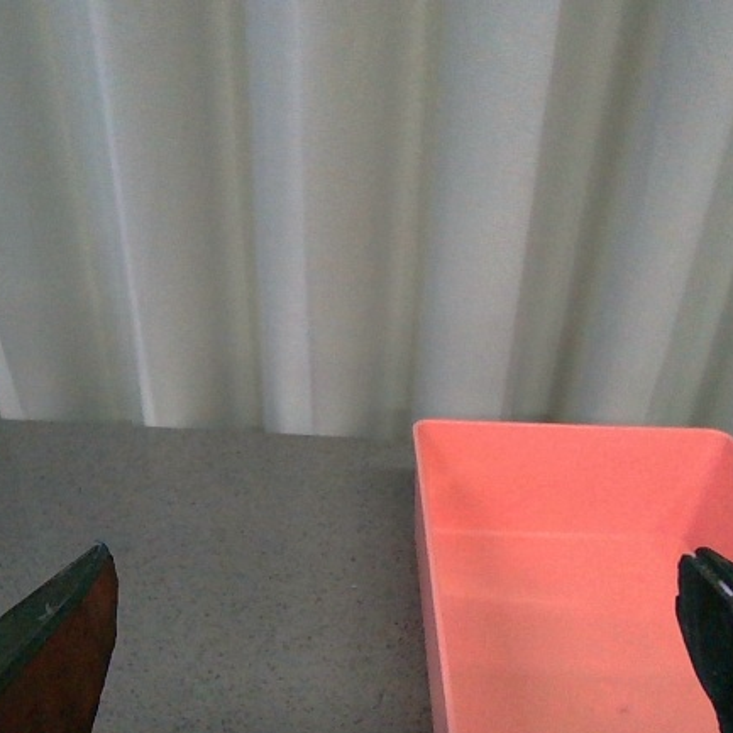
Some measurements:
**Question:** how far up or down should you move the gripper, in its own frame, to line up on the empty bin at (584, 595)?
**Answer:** 292 mm down

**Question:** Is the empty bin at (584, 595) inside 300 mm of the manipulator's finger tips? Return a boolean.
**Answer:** false

